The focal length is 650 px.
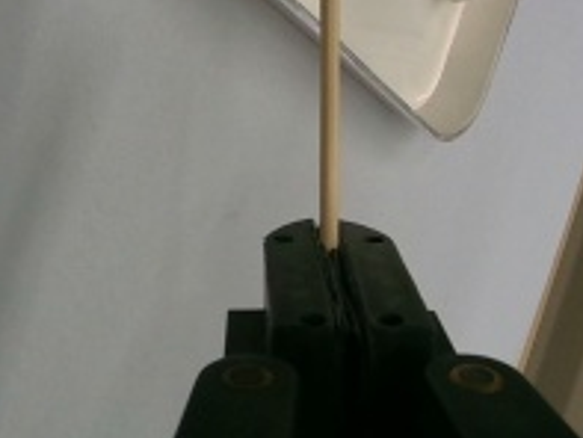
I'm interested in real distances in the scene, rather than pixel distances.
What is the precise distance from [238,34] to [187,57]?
1.8 centimetres

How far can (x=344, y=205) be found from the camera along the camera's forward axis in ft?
0.725

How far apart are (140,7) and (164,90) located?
19mm

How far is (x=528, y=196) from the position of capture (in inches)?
14.26

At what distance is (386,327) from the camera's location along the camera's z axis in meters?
0.080

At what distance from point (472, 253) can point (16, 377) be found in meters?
0.236

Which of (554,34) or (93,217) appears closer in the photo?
(93,217)

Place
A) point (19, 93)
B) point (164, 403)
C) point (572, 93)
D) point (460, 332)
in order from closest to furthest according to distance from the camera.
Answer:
1. point (19, 93)
2. point (164, 403)
3. point (460, 332)
4. point (572, 93)

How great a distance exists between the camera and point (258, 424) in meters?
0.063

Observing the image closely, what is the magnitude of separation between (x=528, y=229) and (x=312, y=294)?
1.043 ft

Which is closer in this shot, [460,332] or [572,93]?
[460,332]

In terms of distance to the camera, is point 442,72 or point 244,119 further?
point 442,72

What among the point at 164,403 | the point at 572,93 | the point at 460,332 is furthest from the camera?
the point at 572,93

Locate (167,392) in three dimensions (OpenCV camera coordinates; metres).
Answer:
(-0.034, 0.047, 0.173)

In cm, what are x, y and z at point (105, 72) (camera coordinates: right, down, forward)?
(-4.0, -3.1, 13.7)

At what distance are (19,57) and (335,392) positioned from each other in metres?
0.088

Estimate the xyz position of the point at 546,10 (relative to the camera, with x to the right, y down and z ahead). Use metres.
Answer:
(0.125, -0.103, 0.323)

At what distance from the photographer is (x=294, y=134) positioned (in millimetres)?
192

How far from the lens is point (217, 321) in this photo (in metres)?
0.183

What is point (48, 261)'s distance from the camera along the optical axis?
0.443 feet

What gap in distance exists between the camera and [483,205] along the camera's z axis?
316 mm

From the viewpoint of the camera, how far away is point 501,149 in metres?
0.317

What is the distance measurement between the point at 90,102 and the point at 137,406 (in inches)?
3.14
